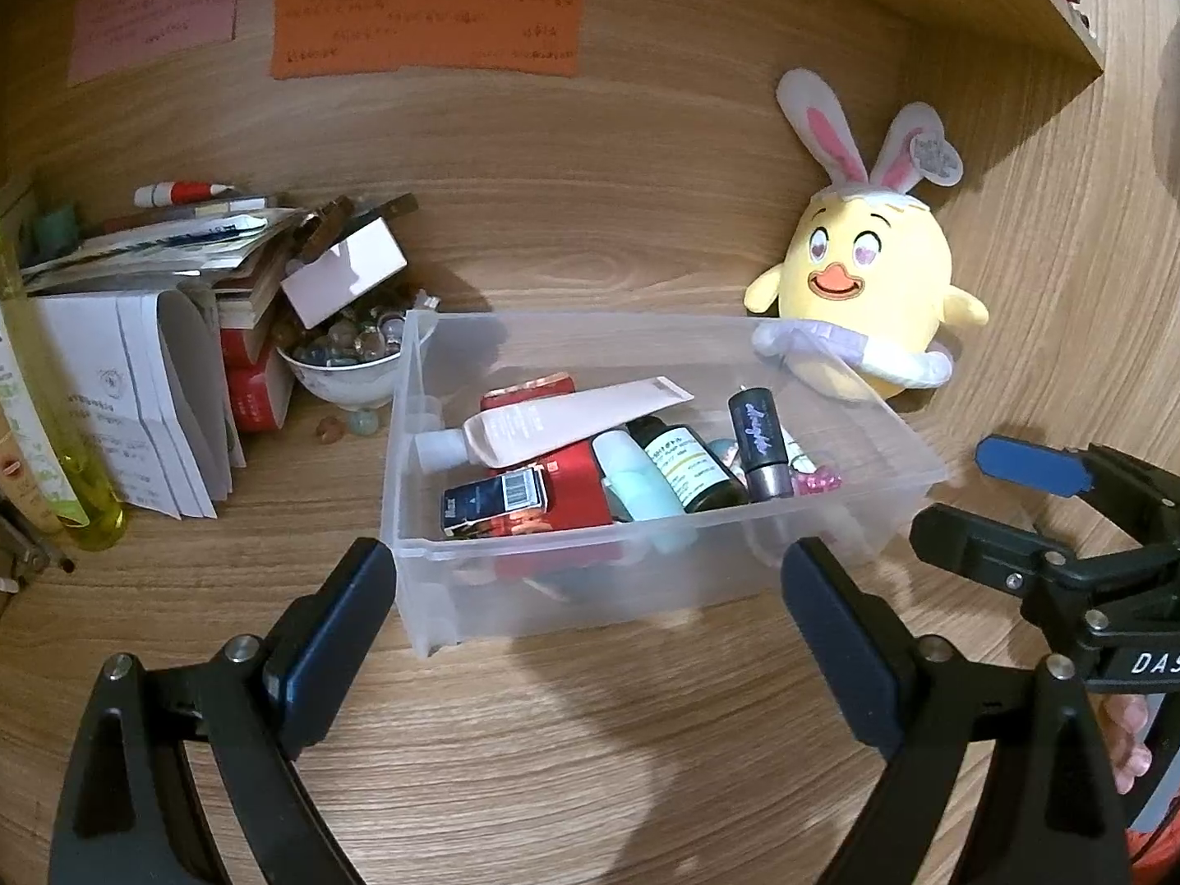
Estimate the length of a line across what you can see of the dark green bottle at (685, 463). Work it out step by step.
Real size ≈ 2.6 cm
Edge pixels: (666, 478), (707, 448)
Apparent size = √((707 - 666)² + (478 - 448)²) = 51 px
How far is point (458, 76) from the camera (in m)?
0.275
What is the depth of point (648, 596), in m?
0.200
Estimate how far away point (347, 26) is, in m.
0.228
